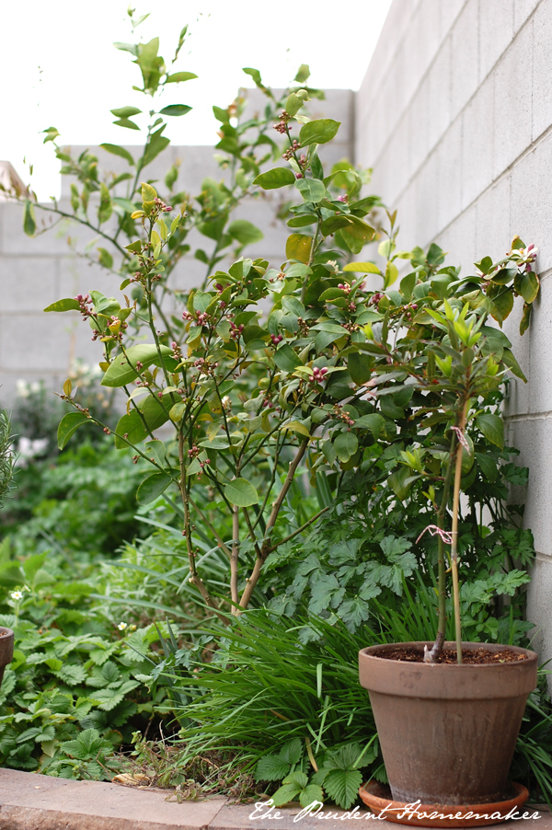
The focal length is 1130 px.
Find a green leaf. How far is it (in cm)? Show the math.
Pixel: (129, 363)
Endpoints: (101, 382), (167, 346)
Apparent size = sqrt((167 - 101)**2 + (382 - 346)**2) = 75 px
Physical size ~ 14.5 cm
Distance from the camera = focal length * physical size / apparent size = 1130 * 14.5 / 75 = 218.5 cm
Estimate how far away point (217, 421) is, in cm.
227.4
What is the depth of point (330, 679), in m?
2.088
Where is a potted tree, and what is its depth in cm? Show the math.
Pixel: (455, 679)
Endpoints: (442, 822), (483, 260)
Apparent size = sqrt((483 - 442)**2 + (822 - 260)**2) = 563 px
Physical size ~ 89.7 cm
Distance from the camera = focal length * physical size / apparent size = 1130 * 89.7 / 563 = 180.0 cm
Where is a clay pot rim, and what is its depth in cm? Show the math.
Pixel: (451, 644)
Endpoints: (359, 653), (537, 657)
Apparent size = sqrt((537 - 359)**2 + (657 - 653)**2) = 178 px
Physical size ~ 29.9 cm
Distance from the camera = focal length * physical size / apparent size = 1130 * 29.9 / 178 = 189.8 cm
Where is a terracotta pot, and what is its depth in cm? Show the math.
Pixel: (447, 723)
Endpoints: (361, 683), (513, 743)
Apparent size = sqrt((513 - 361)**2 + (743 - 683)**2) = 163 px
Physical size ~ 25.7 cm
Distance from the camera = focal length * physical size / apparent size = 1130 * 25.7 / 163 = 178.2 cm
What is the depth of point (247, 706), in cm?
200.4
